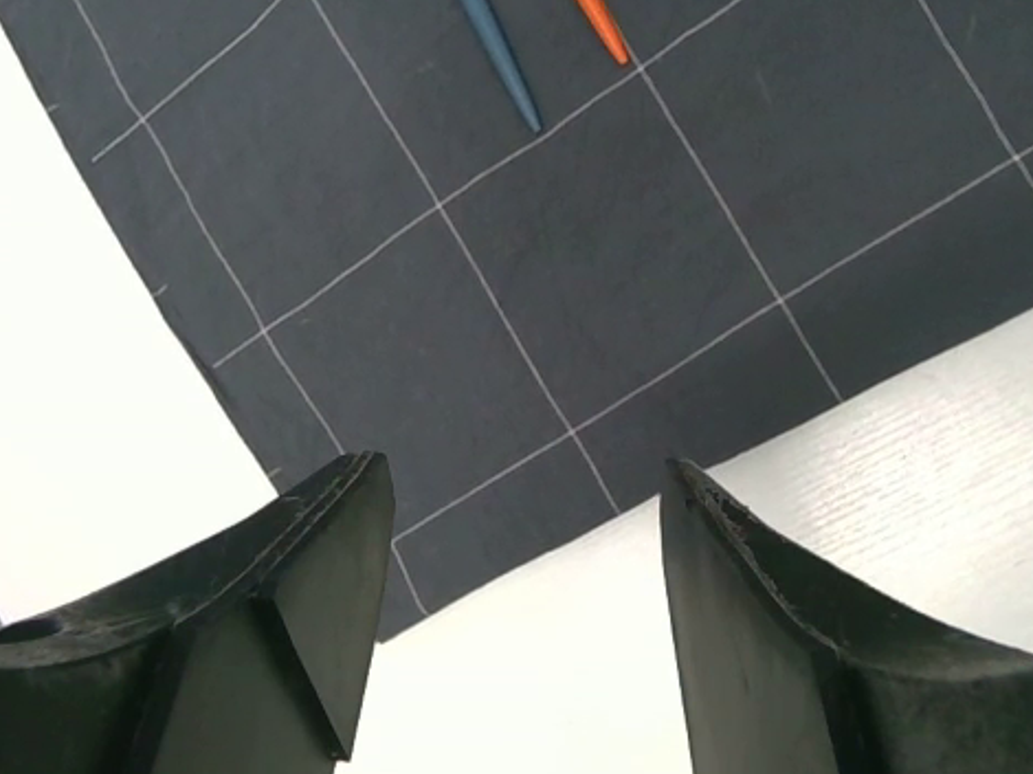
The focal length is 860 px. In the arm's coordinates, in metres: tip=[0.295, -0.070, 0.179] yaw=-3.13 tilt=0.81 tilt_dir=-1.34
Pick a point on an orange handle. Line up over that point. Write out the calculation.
Orange handle: at (609, 36)
Going straight down, the gripper lands at: (644, 376)
Offset right in the image ≈ -0.014 m
Offset up in the image ≈ 0.119 m
Image right, in the arm's axes = (cos(yaw), sin(yaw)) = (cos(-3.13), sin(-3.13)) = (-1.000, -0.012)
Image up, in the arm's axes = (-sin(yaw), cos(yaw)) = (0.012, -1.000)
Move = offset right · image right + offset up · image up = -0.014 · (-1.000, -0.012) + 0.119 · (0.012, -1.000) = (0.015, -0.119) m
Target = tip + move = (0.295, -0.070) + (0.015, -0.119) = (0.310, -0.189) m
Distance to move = √(0.015² + (-0.119)²) = 0.120 m
Lined up before moving (within 0.02 m)? 0.120 ≥ 0.02, so no
